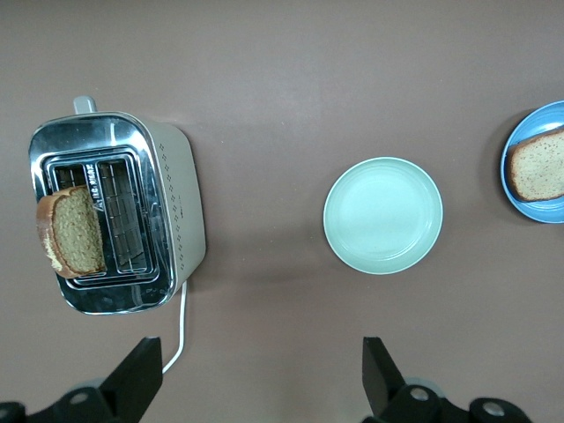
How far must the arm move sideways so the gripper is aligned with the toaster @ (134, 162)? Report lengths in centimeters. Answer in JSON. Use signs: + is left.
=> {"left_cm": 17}
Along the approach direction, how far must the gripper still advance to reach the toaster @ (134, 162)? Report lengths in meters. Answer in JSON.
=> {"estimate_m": 0.24}
